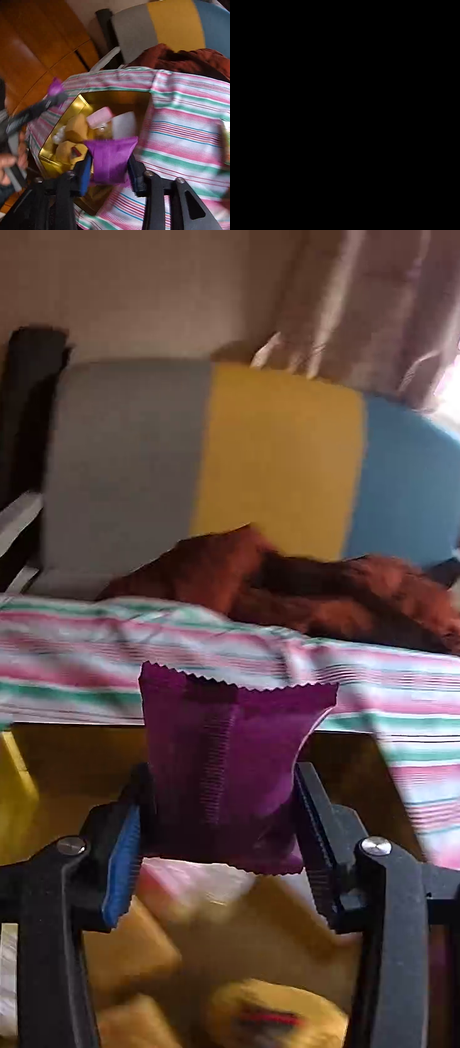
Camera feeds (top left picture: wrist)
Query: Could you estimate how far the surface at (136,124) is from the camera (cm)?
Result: About 25.8 cm
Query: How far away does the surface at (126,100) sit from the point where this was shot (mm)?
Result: About 311 mm
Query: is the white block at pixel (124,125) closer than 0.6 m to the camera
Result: Yep
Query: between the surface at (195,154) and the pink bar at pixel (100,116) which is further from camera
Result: The pink bar at pixel (100,116)
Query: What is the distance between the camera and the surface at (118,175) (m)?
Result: About 0.088 m
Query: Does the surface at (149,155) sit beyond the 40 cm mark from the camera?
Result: Nope
